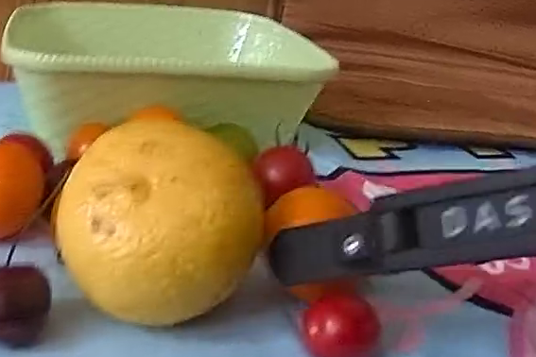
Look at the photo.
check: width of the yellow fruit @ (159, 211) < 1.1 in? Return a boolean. false
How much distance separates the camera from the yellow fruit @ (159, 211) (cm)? 20.1 cm
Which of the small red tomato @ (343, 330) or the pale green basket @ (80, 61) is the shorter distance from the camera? the small red tomato
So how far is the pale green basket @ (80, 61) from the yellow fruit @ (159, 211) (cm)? 13.1 cm
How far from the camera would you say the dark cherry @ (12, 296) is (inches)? 7.9 in
